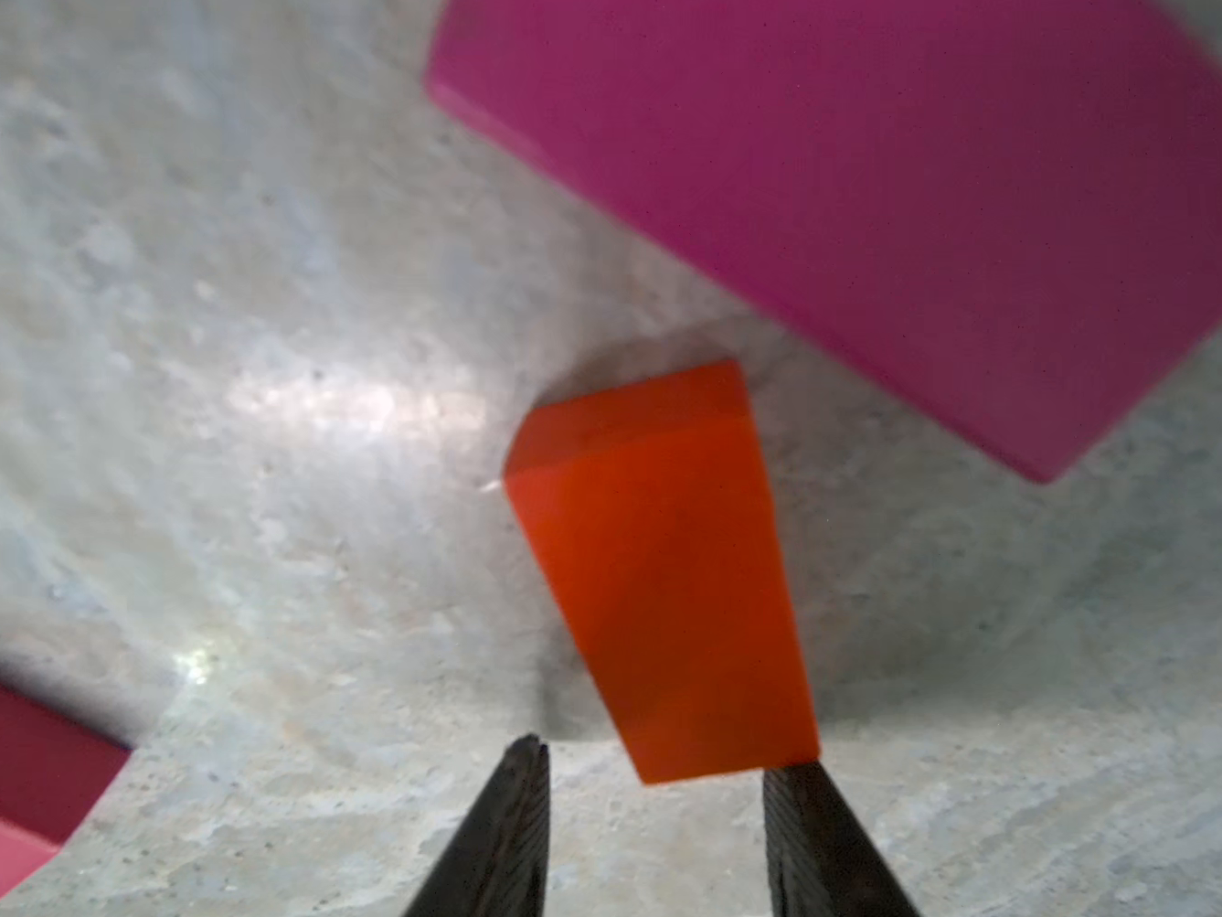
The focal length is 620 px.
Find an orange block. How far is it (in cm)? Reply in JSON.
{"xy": [634, 477], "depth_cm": 6.1}
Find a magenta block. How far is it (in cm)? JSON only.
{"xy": [866, 203], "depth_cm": 5.1}
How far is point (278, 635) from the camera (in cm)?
8.8
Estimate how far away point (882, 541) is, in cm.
8.3
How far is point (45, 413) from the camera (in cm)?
7.1
